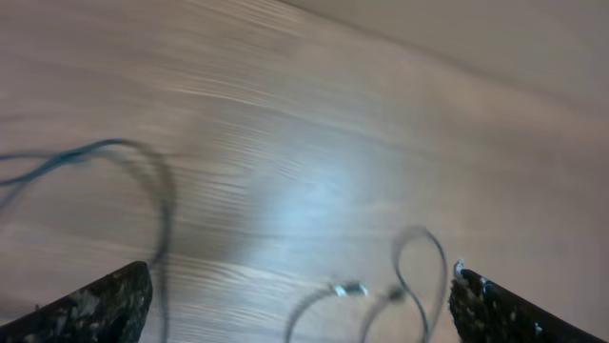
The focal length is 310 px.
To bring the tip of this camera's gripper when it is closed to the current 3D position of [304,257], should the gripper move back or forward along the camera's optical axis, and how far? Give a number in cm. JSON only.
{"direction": "forward", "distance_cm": 31.8}

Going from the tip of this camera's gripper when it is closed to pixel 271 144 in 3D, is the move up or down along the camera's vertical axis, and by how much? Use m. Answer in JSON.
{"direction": "up", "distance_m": 0.071}

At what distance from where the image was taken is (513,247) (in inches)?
19.33

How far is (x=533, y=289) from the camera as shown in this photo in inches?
19.23

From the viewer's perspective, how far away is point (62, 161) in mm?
365

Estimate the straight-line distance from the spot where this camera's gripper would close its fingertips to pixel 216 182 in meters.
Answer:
0.327

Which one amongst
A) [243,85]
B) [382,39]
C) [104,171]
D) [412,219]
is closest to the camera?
[104,171]

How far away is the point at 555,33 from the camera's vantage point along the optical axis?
0.580m

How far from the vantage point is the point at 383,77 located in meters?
0.481

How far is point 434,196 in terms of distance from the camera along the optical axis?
47.1 cm

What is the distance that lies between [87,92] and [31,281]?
22.6cm

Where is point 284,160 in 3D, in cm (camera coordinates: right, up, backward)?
(-2.9, 1.6, -42.6)

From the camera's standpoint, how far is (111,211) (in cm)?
36.9

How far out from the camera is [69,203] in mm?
360

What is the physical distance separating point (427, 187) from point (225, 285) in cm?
32.2

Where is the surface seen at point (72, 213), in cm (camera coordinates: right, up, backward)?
(-27.3, -4.9, -35.9)

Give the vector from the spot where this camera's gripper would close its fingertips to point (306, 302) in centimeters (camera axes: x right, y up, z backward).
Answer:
(0.3, -13.8, -31.0)

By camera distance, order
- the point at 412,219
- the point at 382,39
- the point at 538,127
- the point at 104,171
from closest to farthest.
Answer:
the point at 104,171 < the point at 412,219 < the point at 382,39 < the point at 538,127

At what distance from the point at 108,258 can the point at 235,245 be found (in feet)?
0.480

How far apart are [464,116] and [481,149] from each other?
0.059 m

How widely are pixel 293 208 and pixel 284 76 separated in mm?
188

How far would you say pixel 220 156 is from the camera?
0.408 m

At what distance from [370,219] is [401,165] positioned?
0.096m

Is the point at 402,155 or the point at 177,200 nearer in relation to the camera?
the point at 177,200

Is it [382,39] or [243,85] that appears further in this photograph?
[382,39]

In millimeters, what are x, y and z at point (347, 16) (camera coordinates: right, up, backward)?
(66, 241, -479)

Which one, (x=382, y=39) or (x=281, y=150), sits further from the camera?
(x=382, y=39)
